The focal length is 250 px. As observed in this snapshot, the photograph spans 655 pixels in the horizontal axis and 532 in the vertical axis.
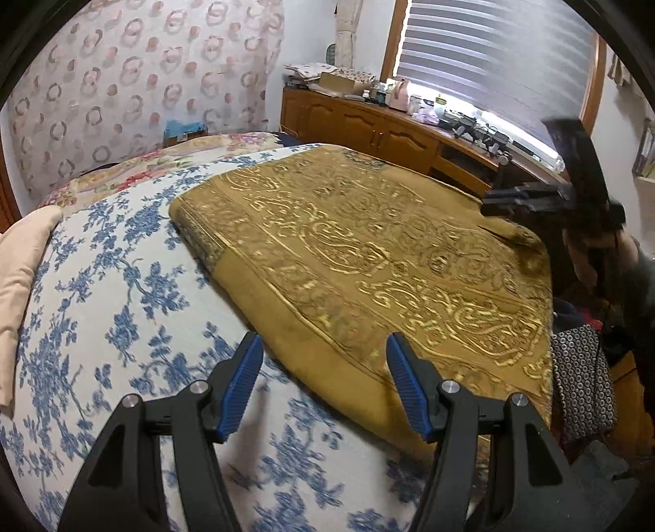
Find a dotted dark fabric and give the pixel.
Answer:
(581, 368)

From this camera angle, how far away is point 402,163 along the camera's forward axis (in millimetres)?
1273

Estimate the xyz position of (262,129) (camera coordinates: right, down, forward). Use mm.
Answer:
(-545, -1238, 1903)

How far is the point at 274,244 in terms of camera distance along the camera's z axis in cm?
19.6

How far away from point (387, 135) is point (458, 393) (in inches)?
58.61

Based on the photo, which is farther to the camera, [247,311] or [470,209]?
[470,209]

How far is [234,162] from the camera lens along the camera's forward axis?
33.9cm

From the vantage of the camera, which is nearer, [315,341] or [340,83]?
[315,341]

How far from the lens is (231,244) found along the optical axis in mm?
185

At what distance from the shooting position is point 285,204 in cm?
24.8

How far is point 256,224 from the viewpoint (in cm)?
21.4

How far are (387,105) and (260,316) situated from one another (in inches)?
71.30

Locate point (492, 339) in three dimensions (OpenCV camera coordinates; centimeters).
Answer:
(11.9, 4.8, 14.6)

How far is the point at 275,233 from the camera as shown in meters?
0.208

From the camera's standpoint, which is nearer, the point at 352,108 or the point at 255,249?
the point at 255,249

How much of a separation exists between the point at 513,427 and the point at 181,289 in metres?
0.211

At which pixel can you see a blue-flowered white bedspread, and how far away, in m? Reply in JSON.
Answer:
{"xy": [123, 287], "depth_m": 0.160}

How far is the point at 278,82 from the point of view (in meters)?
1.707

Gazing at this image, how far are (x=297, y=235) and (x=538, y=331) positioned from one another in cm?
21.9
